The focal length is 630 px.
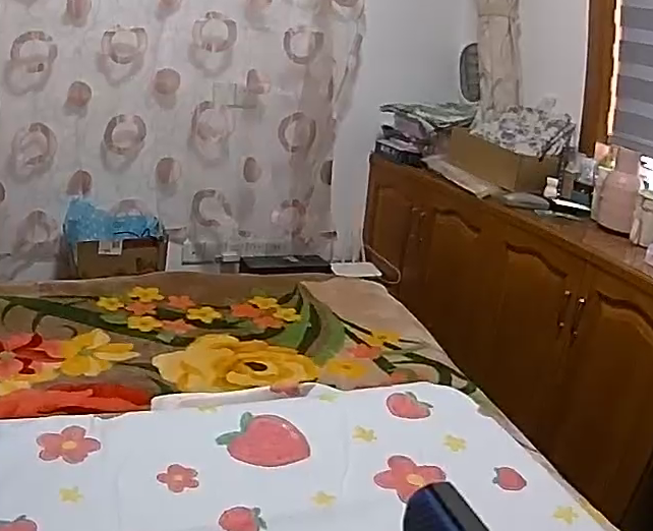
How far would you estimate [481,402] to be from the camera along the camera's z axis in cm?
111.0

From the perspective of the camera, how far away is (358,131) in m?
2.335

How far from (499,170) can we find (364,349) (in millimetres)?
905

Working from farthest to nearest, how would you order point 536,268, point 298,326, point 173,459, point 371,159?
point 371,159 > point 536,268 > point 298,326 > point 173,459

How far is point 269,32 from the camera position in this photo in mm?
2074

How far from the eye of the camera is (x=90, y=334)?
3.951 ft

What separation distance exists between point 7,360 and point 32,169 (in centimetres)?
103.4

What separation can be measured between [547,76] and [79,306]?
1.729 meters

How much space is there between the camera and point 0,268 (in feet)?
6.292

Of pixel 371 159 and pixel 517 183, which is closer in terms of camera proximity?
pixel 517 183

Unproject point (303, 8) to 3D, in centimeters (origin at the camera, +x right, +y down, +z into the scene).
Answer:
(-3.6, -89.8, 209.8)

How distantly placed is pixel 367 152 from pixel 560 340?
1.102 meters

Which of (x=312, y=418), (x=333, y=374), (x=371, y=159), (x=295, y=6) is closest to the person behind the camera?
(x=312, y=418)

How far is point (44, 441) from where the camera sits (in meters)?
0.463

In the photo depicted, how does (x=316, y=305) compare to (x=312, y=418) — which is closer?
(x=312, y=418)

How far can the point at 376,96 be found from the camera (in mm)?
2324

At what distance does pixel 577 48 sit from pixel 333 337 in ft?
4.507

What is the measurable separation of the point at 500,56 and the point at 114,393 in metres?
1.793

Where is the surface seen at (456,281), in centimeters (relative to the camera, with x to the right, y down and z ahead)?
(41.7, 4.4, 198.1)

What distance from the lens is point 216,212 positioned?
2.180 meters

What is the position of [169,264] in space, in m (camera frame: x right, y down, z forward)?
(-0.525, -0.003, 2.065)

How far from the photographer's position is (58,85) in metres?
1.838

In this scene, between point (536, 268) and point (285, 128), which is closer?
point (536, 268)
